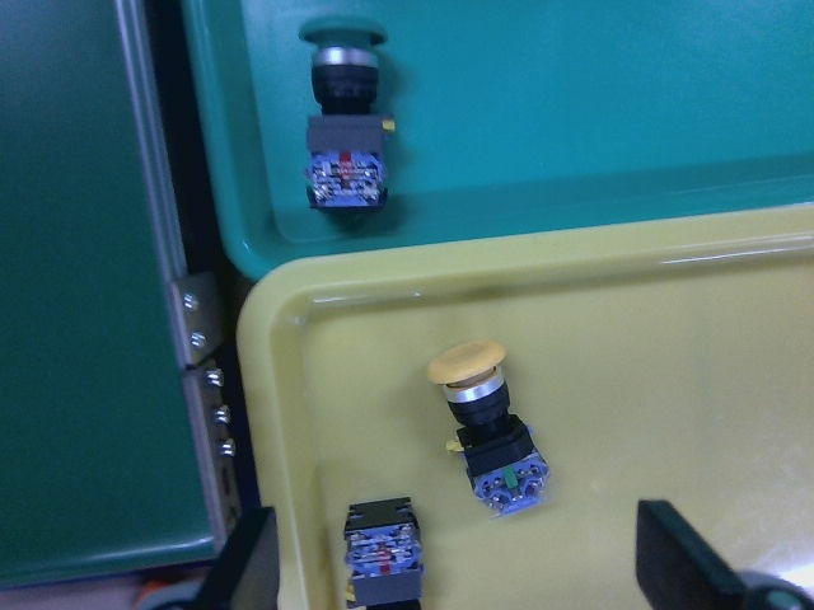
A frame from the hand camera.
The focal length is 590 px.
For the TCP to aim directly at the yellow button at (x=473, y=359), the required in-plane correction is 1.8 centimeters right and 1.9 centimeters up.
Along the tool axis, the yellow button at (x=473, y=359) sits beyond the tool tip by 12.0 centimeters.
